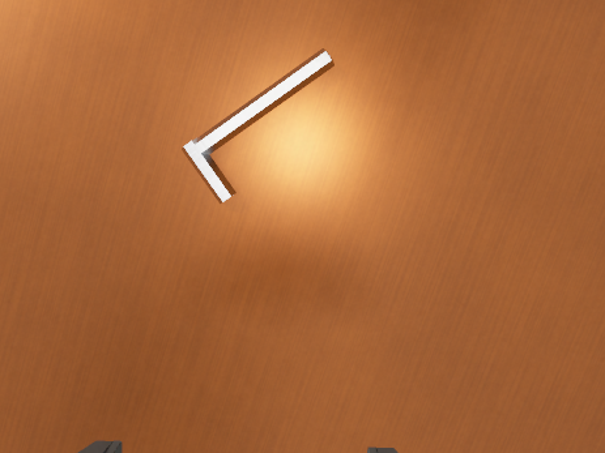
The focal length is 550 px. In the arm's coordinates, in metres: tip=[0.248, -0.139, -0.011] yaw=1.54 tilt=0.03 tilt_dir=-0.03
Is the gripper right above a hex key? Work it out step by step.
Hex key: at (247, 118)
Going straight down, the gripper lands at: (265, 349)
Error right in the picture: about -0.007 m
Error up in the picture: about 0.088 m
Picture right, in the arm's axes = (cos(yaw), sin(yaw)) = (cos(1.54), sin(1.54)) = (0.031, 1.000)
Picture up, in the arm's axes = (-sin(yaw), cos(yaw)) = (-1.000, 0.031)
Move = error right * picture right + error up * picture up = -0.007 * (0.031, 1.000) + 0.088 * (-1.000, 0.031) = (-0.088, -0.004) m
Target = tip + move = (0.248, -0.139) + (-0.088, -0.004) = (0.160, -0.143) m
Length of the move = sqrt((-0.088)^2 + (-0.004)^2) = 0.088 m
Lined up (within 0.02 m)? 0.088 >= 0.02, so no
